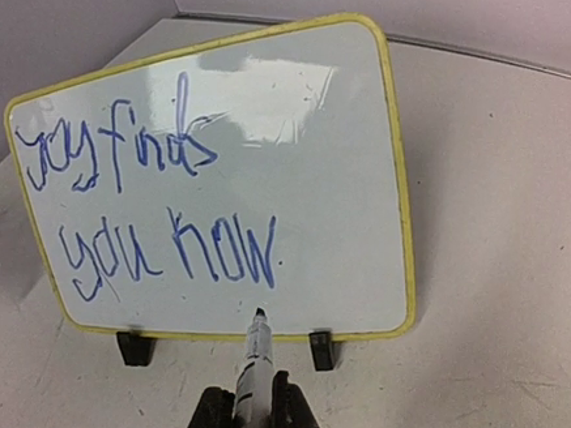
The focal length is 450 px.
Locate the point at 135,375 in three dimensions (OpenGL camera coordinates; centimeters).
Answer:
(-12.7, -14.2, -35.9)

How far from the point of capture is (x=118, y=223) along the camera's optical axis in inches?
12.74

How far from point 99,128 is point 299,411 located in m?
0.273

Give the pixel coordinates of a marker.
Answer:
[256,352]

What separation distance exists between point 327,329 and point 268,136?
0.143 metres

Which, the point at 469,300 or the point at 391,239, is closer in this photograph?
the point at 391,239

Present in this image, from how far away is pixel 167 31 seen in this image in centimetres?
74.8

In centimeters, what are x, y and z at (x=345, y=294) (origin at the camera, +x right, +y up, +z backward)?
(4.1, -5.5, -30.3)

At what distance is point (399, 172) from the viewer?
0.266 m

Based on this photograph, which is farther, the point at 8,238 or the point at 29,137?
the point at 8,238

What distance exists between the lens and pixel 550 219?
356 millimetres

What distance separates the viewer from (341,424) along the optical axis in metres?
0.301

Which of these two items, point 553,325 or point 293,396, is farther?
point 553,325

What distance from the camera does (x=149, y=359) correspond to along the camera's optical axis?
36.7 cm

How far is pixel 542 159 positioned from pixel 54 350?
1.688 ft

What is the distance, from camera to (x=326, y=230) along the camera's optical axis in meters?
0.290

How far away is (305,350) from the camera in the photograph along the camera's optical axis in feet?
1.127
